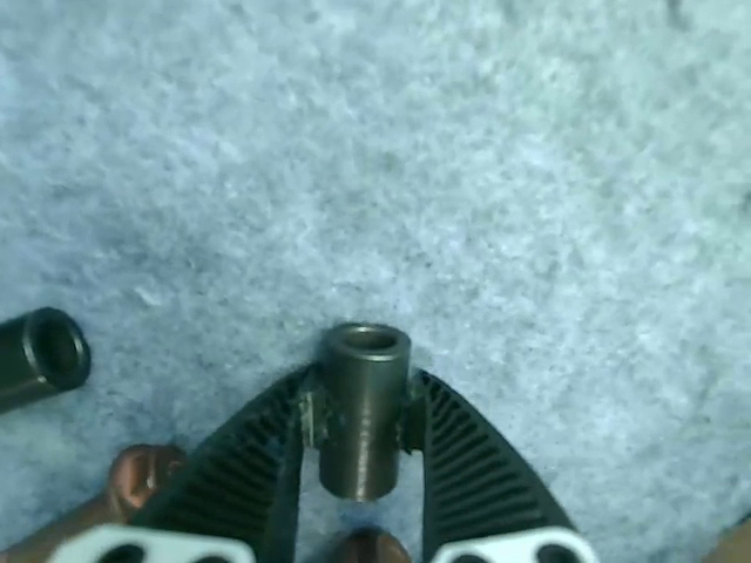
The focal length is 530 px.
The estimated width of the black sleeve at (365, 409) is 17 millimeters.
The maximum extent of the black sleeve at (365, 409) is roughly 37 millimeters.
The black sleeve at (365, 409) has a depth from the camera of 105 millimeters.
